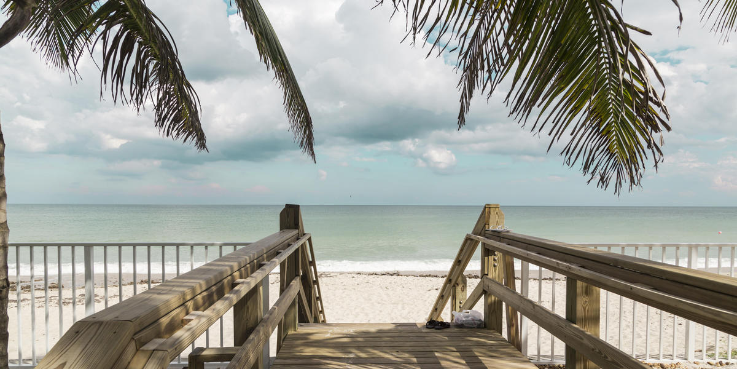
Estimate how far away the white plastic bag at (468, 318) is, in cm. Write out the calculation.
Edge pixels: (452, 319), (483, 319)
True size ≈ 28.6 cm
Apparent size = 483 − 452 = 31 px
Focal length ≈ 350 px
Depth = focal length × true size / apparent size = 350 × 28.6 / 31 = 322.9 cm
